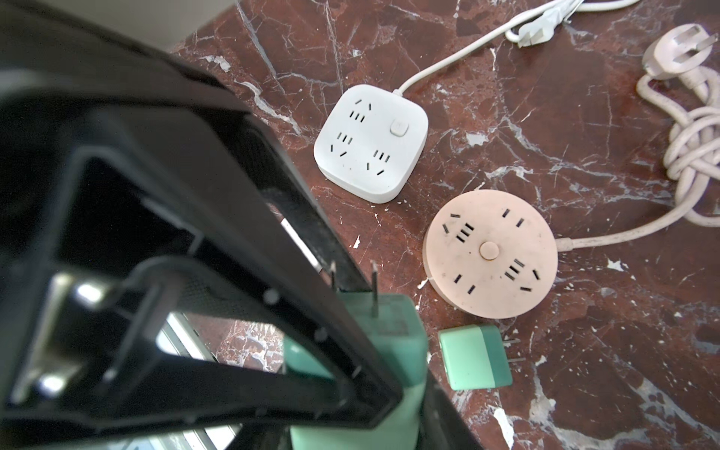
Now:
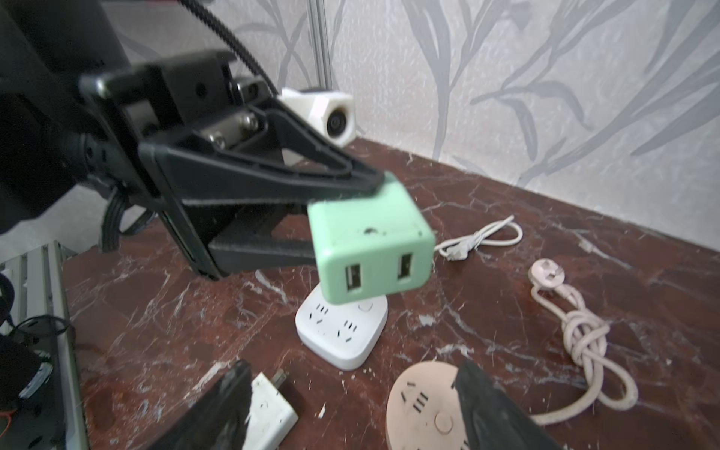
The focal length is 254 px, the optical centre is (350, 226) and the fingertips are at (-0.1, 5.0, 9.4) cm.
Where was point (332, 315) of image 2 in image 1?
[358, 145]
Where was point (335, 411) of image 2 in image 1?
[370, 242]
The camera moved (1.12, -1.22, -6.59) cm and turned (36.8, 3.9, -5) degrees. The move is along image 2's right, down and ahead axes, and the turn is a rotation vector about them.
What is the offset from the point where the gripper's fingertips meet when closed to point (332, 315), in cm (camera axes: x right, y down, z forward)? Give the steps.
In image 1: (358, 145)
Lens distortion: small
Corrected for the turn = (358, 145) rotated by (-36.8, -3.9, 5) degrees = (340, 314)
Shift in x = 340 - 332 = 8 px, too small to triangulate
Depth by eye: about 30.8 cm
Right of the camera: about -2.2 cm
Down from the camera: about 10.1 cm
From the fingertips = (right, down, depth) - fingertips = (-2.2, 10.1, 30.8) - (-0.1, 5.0, 9.4) = (-2.1, 5.1, 21.4) cm
Would the fingertips close on that exact spot? no
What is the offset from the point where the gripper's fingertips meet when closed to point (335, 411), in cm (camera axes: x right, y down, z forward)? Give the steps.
In image 1: (370, 242)
Lens distortion: small, but non-square pixels can throw off triangulation
Depth by eye: about 26.4 cm
Right of the camera: about -1.6 cm
Down from the camera: about 18.0 cm
From the fingertips = (right, down, depth) - fingertips = (-1.6, 18.0, 26.4) - (-0.1, 5.0, 9.4) = (-1.5, 13.0, 17.0) cm
Would the fingertips close on that exact spot? no
